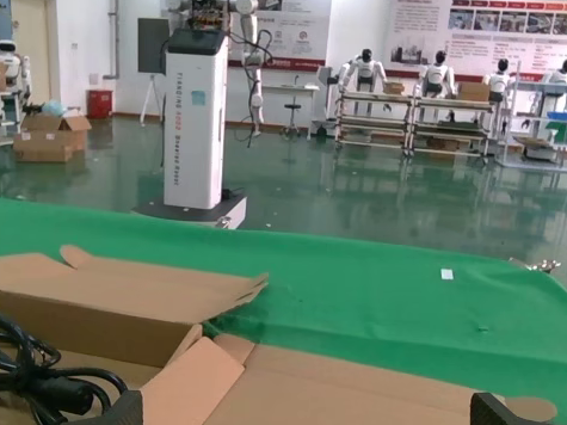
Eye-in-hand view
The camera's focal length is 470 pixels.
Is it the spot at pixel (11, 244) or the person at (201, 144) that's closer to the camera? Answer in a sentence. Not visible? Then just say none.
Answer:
none
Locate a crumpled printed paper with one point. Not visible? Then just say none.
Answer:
none
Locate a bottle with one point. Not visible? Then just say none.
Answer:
none
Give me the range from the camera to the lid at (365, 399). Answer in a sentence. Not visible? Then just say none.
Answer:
The z-distance from the camera to the lid at (365, 399) is 0.41 meters.
